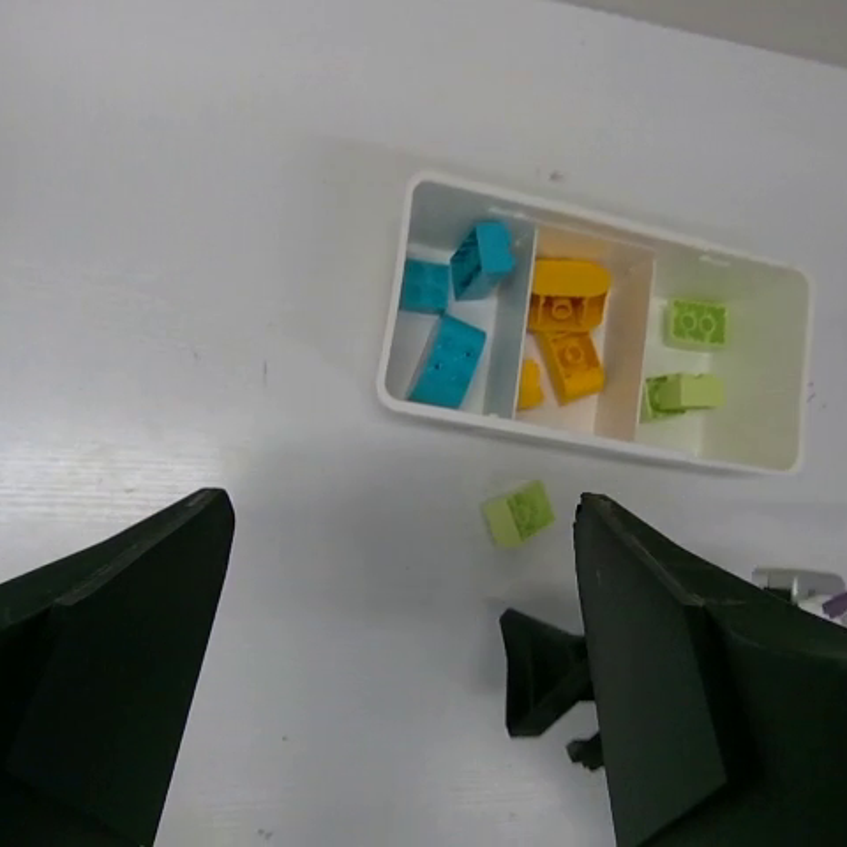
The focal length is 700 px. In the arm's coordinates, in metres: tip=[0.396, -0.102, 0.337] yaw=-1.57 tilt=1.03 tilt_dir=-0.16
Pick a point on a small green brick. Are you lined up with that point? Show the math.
Small green brick: at (516, 516)
Going straight down, the gripper lands at: (292, 516)
Error right in the picture ≈ 0.146 m
Error up in the picture ≈ 0.001 m
Picture right, in the arm's axes = (cos(yaw), sin(yaw)) = (cos(-1.57), sin(-1.57)) = (0.001, -1.000)
Picture up, in the arm's axes = (-sin(yaw), cos(yaw)) = (1.000, 0.001)
Move = error right × picture right + error up × picture up = 0.146 × (0.001, -1.000) + 0.001 × (1.000, 0.001) = (0.001, -0.146) m
New position = tip + move = (0.396, -0.102) + (0.001, -0.146) = (0.397, -0.248) m
Distance to move = √(0.001² + (-0.146)²) = 0.146 m
Lined up (within 0.02 m)? 0.146 ≥ 0.02, so no
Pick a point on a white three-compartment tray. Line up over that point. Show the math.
White three-compartment tray: at (756, 433)
Going straight down, the gripper lands at: (292, 516)
Error right in the picture ≈ 0.315 m
Error up in the picture ≈ 0.059 m
Picture right, in the arm's axes = (cos(yaw), sin(yaw)) = (cos(-1.57), sin(-1.57)) = (0.001, -1.000)
Picture up, in the arm's axes = (-sin(yaw), cos(yaw)) = (1.000, 0.001)
Move = error right × picture right + error up × picture up = 0.315 × (0.001, -1.000) + 0.059 × (1.000, 0.001) = (0.059, -0.315) m
New position = tip + move = (0.396, -0.102) + (0.059, -0.315) = (0.455, -0.417) m
Distance to move = √(0.059² + (-0.315)²) = 0.320 m
Lined up already (within 0.02 m)? 0.320 ≥ 0.02, so no
